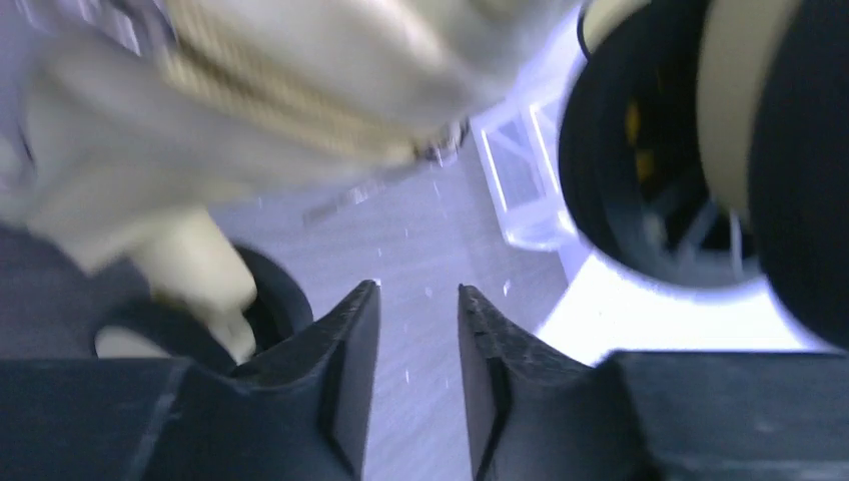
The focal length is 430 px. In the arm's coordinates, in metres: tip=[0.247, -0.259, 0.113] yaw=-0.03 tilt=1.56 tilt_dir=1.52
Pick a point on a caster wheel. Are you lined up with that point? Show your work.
Caster wheel: pixel (139, 318)
Going straight down, the gripper lands at: (237, 364)
Gap right in the image: about -0.049 m
Gap up in the image: about -0.001 m
Image right, in the arm's axes = (cos(yaw), sin(yaw)) = (cos(-0.03), sin(-0.03)) = (1.000, -0.030)
Image up, in the arm's axes = (-sin(yaw), cos(yaw)) = (0.030, 1.000)
Move = gap right * image right + gap up * image up = -0.049 * (1.000, -0.030) + (-0.001) * (0.030, 1.000) = (-0.049, 0.000) m
Goal = tip + move = (0.247, -0.259) + (-0.049, 0.000) = (0.198, -0.259) m
Distance to move = sqrt((-0.049)^2 + 0.000^2) = 0.049 m
Lined up (within 0.02 m)? 0.049 >= 0.02, so no
